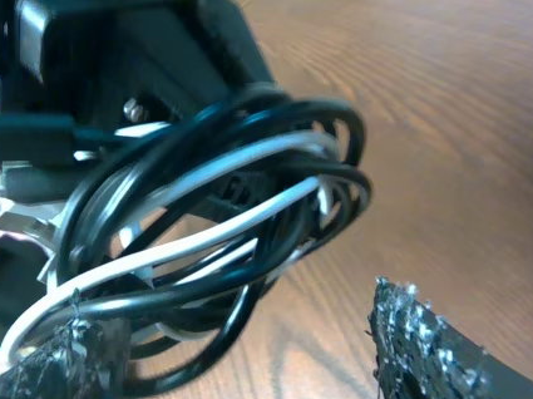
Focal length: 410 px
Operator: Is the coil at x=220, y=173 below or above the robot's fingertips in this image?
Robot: Above
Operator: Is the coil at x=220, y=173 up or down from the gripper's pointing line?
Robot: up
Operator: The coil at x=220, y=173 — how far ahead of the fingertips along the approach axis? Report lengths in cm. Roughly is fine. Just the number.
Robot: 2
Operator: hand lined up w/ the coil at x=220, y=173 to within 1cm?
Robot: No
